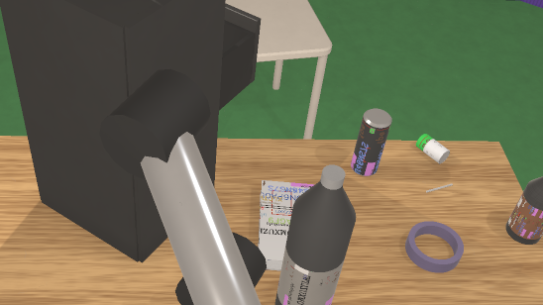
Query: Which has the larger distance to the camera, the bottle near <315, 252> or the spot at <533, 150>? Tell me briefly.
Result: It's the spot at <533, 150>.
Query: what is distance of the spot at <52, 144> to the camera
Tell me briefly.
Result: Close to 41.6 in.
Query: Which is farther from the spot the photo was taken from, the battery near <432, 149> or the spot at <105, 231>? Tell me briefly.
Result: I think the battery near <432, 149>.
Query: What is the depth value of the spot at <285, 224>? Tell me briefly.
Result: Somewhere near 46.4 in.
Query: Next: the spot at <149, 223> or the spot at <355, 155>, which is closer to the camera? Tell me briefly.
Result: The spot at <149, 223> is the nearer one.
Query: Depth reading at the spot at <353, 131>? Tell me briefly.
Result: Approximately 99.3 in.
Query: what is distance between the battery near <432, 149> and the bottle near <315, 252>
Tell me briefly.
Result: Somewhere around 21.0 in.
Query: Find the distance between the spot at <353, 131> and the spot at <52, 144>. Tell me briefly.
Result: Approximately 63.2 in.
